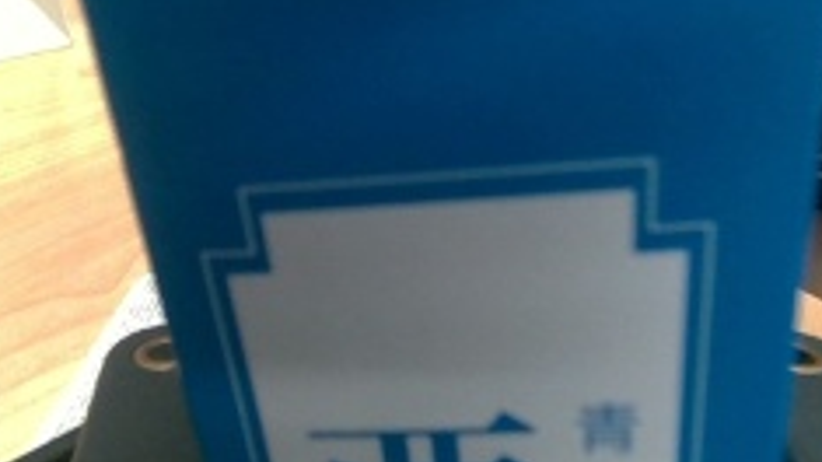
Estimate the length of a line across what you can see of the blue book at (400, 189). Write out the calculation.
Real size ~ 4.2 cm
Edges: (134, 189), (813, 189)
Apparent size = 813 - 134 = 679 px
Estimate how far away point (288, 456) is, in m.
0.058
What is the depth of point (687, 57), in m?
0.042
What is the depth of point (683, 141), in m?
0.044
